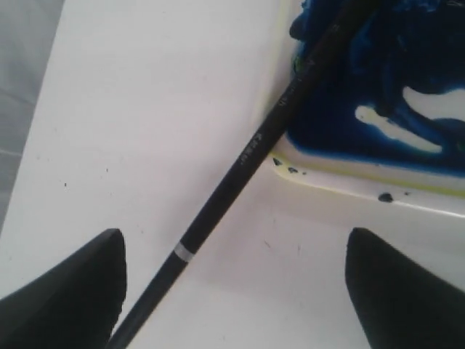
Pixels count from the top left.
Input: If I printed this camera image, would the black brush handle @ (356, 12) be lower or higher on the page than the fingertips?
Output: higher
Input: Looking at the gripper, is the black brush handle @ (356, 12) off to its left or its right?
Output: right
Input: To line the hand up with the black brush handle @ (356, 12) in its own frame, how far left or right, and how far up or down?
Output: right: 5.9cm, up: 7.6cm
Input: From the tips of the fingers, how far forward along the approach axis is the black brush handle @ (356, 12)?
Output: 8.9cm
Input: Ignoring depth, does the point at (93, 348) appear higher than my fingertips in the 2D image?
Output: no
